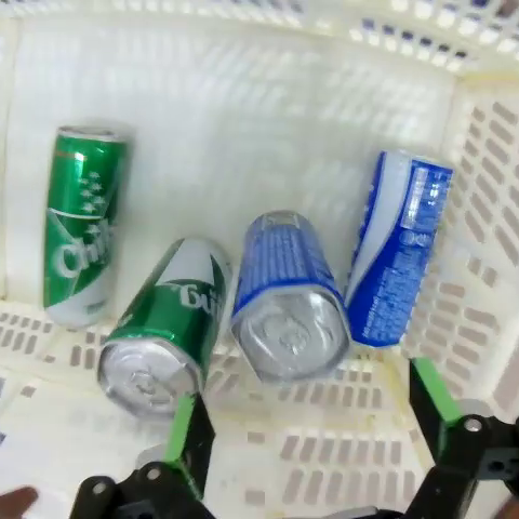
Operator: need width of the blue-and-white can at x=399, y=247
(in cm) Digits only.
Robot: 4.8
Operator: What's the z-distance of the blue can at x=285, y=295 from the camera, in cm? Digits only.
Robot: 15.4
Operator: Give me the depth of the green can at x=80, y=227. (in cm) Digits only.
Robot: 22.0
